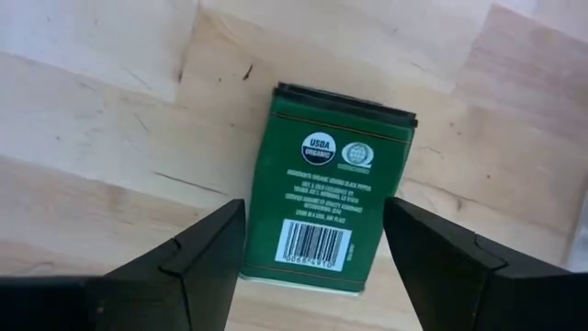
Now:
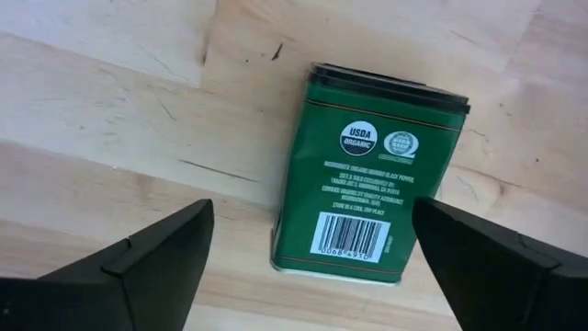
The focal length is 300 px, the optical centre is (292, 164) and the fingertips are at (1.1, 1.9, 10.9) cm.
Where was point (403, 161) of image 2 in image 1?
[361, 171]
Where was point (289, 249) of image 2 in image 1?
[255, 257]
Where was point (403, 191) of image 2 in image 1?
[362, 200]
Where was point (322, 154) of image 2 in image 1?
[285, 162]
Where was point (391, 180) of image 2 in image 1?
[350, 189]
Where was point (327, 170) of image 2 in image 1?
[290, 178]
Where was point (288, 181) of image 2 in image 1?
[253, 189]
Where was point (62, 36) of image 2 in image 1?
[47, 51]
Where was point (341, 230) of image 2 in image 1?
[304, 237]
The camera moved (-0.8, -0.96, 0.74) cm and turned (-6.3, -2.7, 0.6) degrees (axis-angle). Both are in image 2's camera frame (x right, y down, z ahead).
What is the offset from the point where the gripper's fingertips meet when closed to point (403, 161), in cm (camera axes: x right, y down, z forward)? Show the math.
Same point in image 1: (361, 171)
Lens distortion: small
Without the rotation = (361, 171) rotated by (6.3, 2.7, -0.6) degrees = (376, 137)
Shift in x = 376 - 403 = -27 px
Pixels from centre = 376 - 292 = 84 px
Depth = (focal length * move right - pixels from centre * move ahead) / shift = (300 * (-0.8) - 84 * 0.74) / (-27) = (-240 - 62.16) / (-27) = -302.16 / (-27) = 11.2 cm
Right of the camera = (x - centre x) * depth / focal length = (403 - 292) * 11.2 / 300 = 4.1 cm
Down from the camera = (y - centre y) * depth / focal length = (161 - 164) * 11.2 / 300 = -0.1 cm
From the fingertips = (right, down, depth) - fingertips = (4.1, -0.1, 11.2) - (1.1, 1.9, 10.9) = (3.0, -2.0, 0.3) cm
Would the fingertips close on that exact spot? maybe
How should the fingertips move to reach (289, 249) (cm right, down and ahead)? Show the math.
Same point in image 1: (255, 257)
Lens distortion: small
Without the rotation = (255, 257) rotated by (6.3, 2.7, -0.6) degrees = (271, 222)
Shift in y = 222 - 249 = -27 px
Pixels from centre = 222 - 164 = 58 px
Depth = (focal length * move down - pixels from centre * move ahead) / shift = (300 * (-0.96) - 58 * 0.74) / (-27) = (-288 - 42.92) / (-27) = -330.92 / (-27) = 12.3 cm
Right of the camera = (x - centre x) * depth / focal length = (289 - 292) * 12.3 / 300 = -0.1 cm
Down from the camera = (y - centre y) * depth / focal length = (249 - 164) * 12.3 / 300 = 3.5 cm
From the fingertips = (right, down, depth) - fingertips = (-0.1, 3.5, 12.3) - (1.1, 1.9, 10.9) = (-1.2, 1.6, 1.4) cm
Would the fingertips close on that exact spot? no
